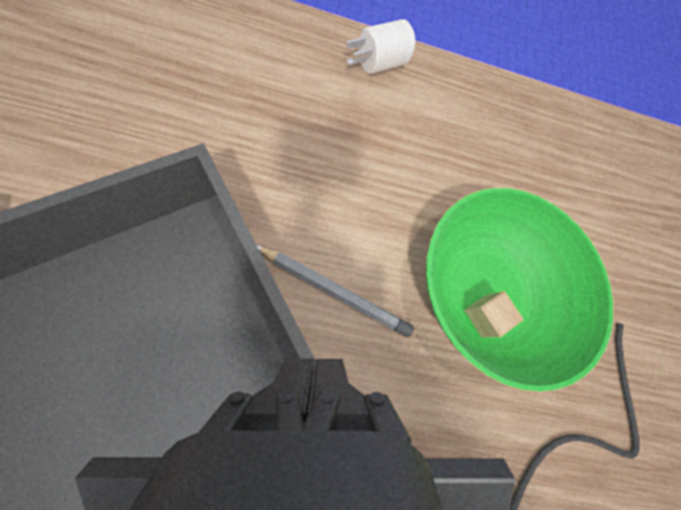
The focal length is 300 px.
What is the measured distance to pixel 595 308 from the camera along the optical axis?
0.207 m

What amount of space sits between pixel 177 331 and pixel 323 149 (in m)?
0.172

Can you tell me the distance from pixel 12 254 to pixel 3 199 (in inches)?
2.35

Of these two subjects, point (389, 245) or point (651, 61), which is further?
point (651, 61)

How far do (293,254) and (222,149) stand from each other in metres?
0.100

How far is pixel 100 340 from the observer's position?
18.0cm

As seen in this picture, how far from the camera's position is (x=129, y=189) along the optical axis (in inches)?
6.54

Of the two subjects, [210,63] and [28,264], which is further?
[210,63]

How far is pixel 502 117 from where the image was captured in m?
0.286

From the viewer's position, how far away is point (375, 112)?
0.263 meters

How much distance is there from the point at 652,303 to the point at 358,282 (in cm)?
26.1

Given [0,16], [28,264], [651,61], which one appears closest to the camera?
[28,264]

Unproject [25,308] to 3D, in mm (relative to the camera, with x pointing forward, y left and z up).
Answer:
(178, 189, -32)

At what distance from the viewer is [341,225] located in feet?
0.752

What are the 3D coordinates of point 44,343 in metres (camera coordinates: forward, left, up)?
(0.175, 0.174, -0.052)

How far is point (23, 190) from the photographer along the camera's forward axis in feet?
0.650

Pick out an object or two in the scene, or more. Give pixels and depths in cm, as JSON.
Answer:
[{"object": "bowl", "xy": [534, 278], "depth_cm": 23.6}, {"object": "plug", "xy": [383, 47], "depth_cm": 24.6}, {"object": "cube", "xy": [494, 315], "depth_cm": 19.9}, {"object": "bin", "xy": [128, 322], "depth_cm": 18.5}, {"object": "pencil", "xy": [338, 292], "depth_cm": 20.5}]

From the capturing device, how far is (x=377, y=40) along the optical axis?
0.243m
